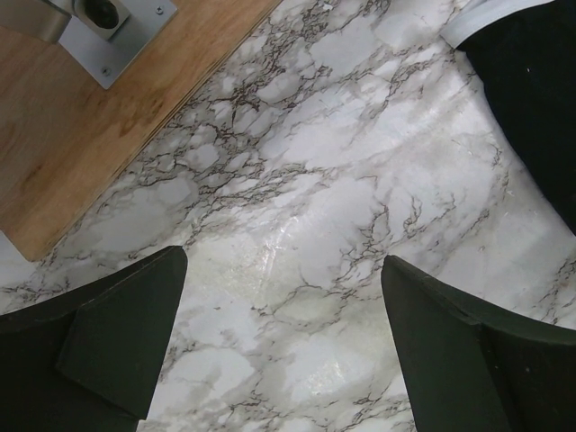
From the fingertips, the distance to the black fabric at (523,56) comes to 0.267 metres.
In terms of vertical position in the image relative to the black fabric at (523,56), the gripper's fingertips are further down.
